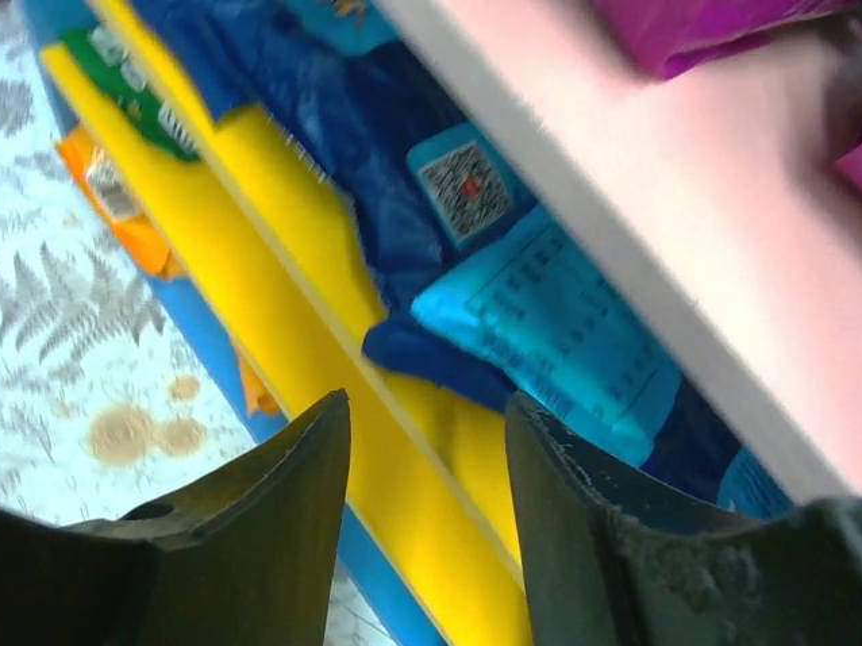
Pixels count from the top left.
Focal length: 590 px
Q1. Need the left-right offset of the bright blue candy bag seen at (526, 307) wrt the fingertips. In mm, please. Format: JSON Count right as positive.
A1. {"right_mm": 29}

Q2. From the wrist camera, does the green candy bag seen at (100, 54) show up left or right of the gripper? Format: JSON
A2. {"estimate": "left"}

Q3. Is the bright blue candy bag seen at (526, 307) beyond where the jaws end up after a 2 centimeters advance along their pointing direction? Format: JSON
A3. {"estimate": true}

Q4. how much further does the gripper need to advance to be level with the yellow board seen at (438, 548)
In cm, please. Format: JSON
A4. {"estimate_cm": 4}

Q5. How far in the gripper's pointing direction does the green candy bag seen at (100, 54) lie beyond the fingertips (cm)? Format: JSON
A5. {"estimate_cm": 29}

